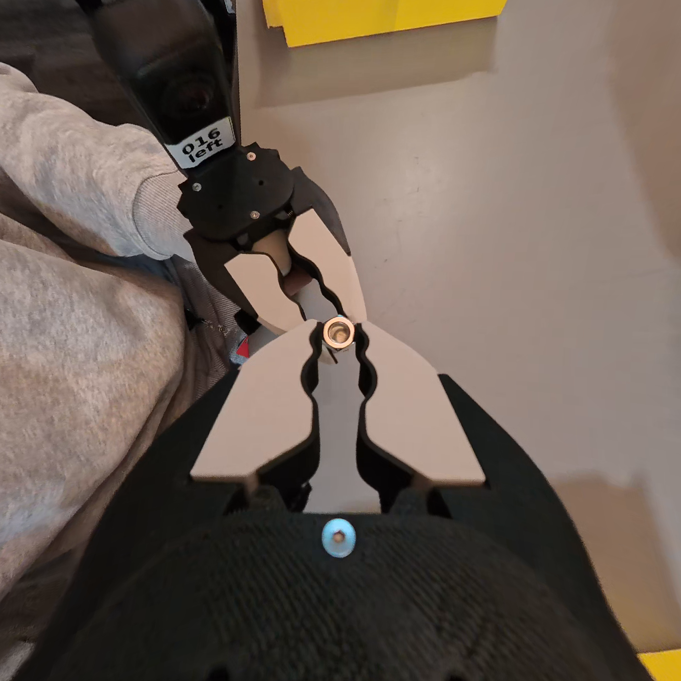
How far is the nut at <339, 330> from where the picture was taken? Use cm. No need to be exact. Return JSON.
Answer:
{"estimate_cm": 14}
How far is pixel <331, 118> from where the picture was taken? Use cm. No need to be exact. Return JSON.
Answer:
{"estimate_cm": 34}
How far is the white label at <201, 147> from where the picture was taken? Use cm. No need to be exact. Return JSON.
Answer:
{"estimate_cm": 17}
